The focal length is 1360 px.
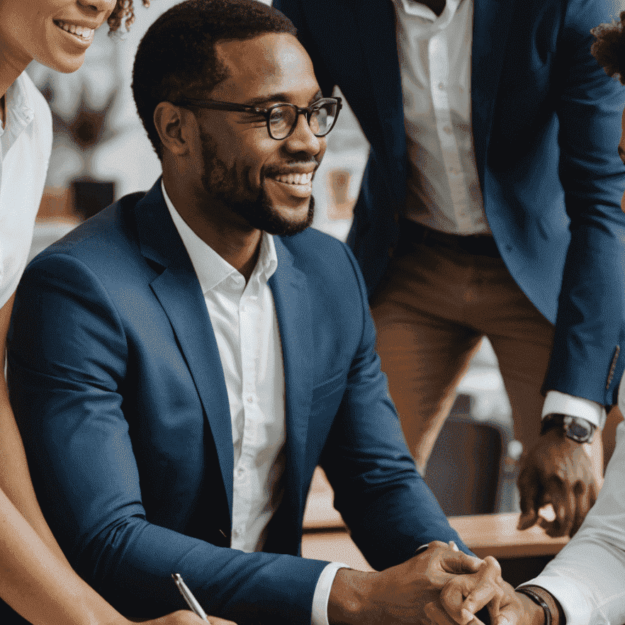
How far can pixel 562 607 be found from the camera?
1.70 metres

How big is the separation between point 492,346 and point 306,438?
0.92 metres

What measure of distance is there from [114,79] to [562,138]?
5332 mm

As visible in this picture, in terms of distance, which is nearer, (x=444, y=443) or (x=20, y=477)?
(x=20, y=477)

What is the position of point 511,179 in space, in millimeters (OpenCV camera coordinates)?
(391, -260, 2649)

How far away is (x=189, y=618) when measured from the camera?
4.87 ft

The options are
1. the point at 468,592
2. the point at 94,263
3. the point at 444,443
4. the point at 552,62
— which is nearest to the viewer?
the point at 468,592

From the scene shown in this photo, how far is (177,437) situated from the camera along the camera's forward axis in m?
1.92

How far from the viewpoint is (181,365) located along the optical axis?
193 cm

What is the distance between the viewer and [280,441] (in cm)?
210

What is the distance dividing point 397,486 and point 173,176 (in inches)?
23.3

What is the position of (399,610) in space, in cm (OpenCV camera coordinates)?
(10, 36, 166)

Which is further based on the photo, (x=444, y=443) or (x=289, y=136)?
(x=444, y=443)

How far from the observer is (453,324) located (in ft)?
9.50

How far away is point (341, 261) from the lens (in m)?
2.26

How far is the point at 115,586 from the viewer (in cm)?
175

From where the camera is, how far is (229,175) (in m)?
2.07

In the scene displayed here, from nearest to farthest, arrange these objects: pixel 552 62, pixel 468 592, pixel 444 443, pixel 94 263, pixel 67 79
pixel 468 592, pixel 94 263, pixel 552 62, pixel 444 443, pixel 67 79

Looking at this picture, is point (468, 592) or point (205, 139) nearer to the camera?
point (468, 592)

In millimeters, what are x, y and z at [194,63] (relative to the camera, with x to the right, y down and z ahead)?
(-182, -385, 2099)

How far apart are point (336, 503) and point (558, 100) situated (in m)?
0.90

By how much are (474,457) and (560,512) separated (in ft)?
3.17

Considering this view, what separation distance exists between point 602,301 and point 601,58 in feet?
2.00
